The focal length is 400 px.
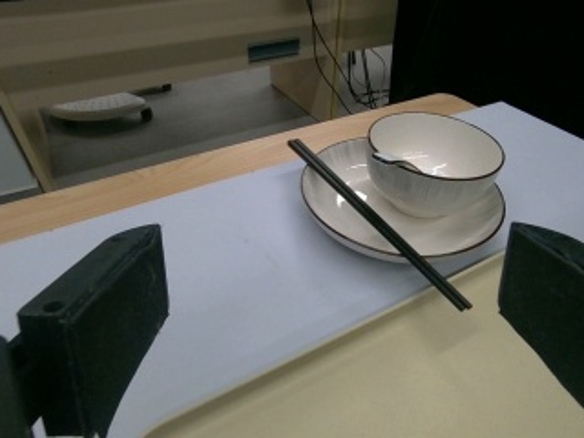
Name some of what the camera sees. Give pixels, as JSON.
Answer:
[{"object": "bowl", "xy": [435, 168]}]

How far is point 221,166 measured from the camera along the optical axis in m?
0.470

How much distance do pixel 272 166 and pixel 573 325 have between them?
1.233 ft

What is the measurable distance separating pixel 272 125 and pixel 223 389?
1.596 metres

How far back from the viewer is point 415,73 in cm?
128.4

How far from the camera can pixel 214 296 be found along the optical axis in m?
0.299

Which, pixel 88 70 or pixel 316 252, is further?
pixel 88 70

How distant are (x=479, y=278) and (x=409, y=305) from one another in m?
0.070

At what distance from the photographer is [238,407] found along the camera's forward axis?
23.2 centimetres

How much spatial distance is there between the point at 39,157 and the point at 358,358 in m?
1.420

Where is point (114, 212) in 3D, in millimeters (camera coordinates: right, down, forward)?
(-169, -6, 372)

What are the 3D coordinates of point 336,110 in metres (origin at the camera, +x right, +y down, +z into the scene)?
(0.193, -0.469, 1.704)

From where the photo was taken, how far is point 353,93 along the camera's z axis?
68.85 inches

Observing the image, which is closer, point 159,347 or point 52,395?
point 52,395

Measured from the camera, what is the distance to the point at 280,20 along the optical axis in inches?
55.04

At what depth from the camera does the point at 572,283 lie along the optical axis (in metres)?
0.074

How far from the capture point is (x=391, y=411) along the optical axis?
9.15 inches

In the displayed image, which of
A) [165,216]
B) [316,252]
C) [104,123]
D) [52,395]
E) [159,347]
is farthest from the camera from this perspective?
[104,123]
